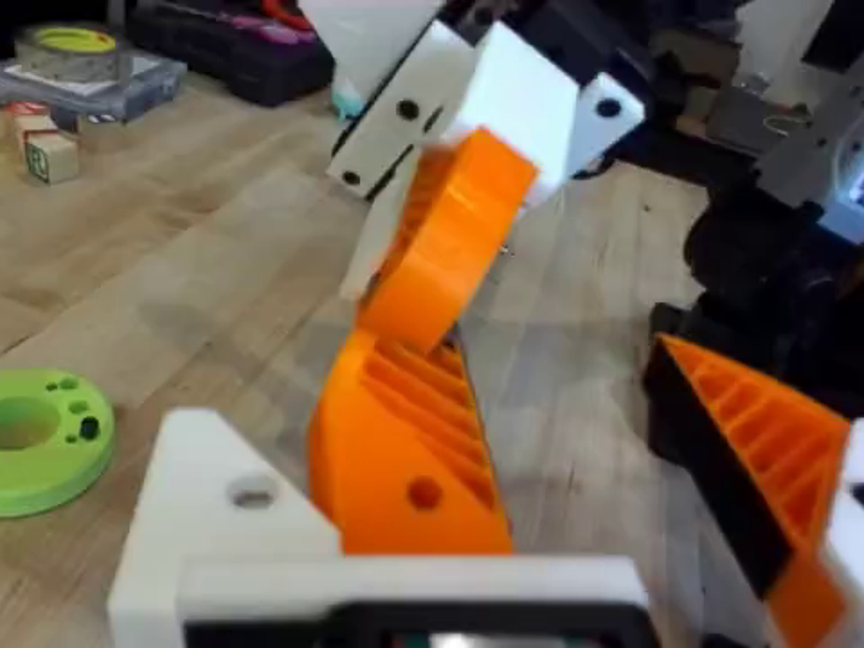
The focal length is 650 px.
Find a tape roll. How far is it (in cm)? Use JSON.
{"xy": [71, 53], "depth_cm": 64.3}
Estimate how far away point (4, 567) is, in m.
0.29
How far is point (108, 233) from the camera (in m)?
0.51
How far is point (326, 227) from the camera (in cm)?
58.9
